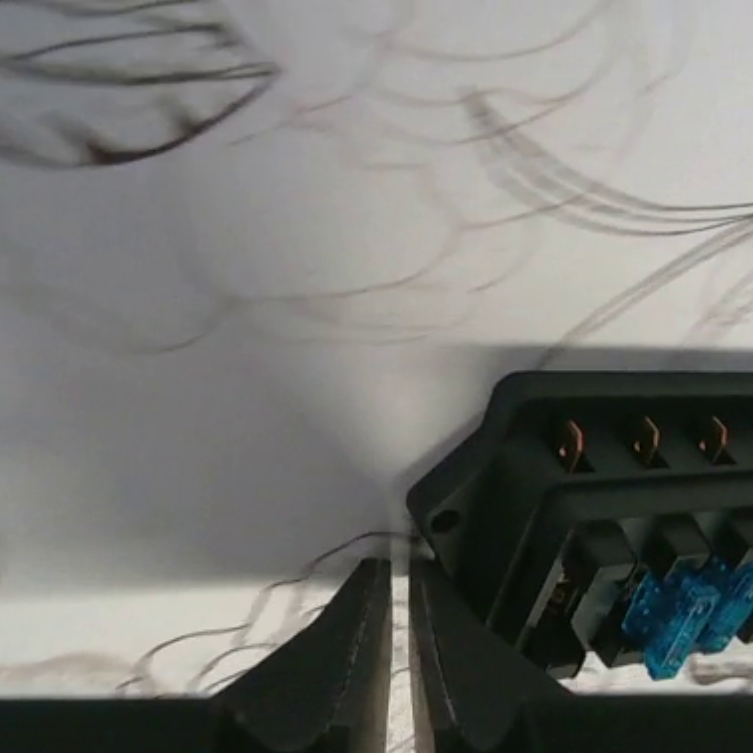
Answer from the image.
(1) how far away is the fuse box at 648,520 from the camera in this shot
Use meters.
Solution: Its depth is about 0.124 meters.
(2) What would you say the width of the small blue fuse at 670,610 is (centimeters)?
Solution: About 1.2 centimeters, judging by the image.
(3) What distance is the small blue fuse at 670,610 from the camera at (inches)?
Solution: Its depth is about 4.9 inches.
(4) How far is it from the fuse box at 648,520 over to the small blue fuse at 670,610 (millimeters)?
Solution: It's about 15 millimeters.
